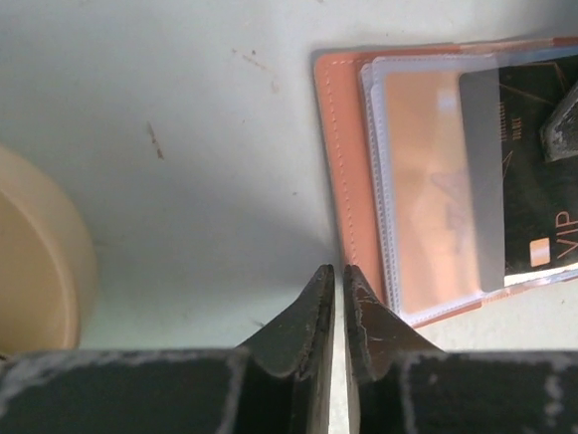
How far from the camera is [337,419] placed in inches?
6.37

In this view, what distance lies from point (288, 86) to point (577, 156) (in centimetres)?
12.4

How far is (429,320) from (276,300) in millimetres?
63

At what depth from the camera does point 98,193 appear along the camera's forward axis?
0.429 ft

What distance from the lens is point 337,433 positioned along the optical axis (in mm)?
163

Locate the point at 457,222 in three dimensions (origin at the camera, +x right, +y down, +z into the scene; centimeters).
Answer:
(6.5, 0.2, 15.9)

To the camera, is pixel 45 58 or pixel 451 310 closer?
pixel 45 58

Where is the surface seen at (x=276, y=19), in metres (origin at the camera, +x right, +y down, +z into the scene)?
(-0.004, -0.062, 0.137)

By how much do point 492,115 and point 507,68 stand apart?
0.78 inches

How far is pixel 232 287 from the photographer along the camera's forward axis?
14.4 cm

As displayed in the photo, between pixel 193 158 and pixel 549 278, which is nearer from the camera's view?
pixel 193 158

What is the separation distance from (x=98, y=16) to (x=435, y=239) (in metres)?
0.13

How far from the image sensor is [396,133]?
0.15 meters

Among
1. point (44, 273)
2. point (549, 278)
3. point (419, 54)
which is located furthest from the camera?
point (549, 278)

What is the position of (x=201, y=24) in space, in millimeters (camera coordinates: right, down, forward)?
(-26, -57, 132)

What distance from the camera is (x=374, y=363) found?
6.8 cm

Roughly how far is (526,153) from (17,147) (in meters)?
0.17

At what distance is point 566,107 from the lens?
151 mm

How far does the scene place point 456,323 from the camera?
170mm

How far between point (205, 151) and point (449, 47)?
9.7 cm

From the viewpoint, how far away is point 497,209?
0.529 ft

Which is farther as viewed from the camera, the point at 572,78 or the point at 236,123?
the point at 572,78

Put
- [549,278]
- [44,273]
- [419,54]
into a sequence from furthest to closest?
[549,278]
[419,54]
[44,273]
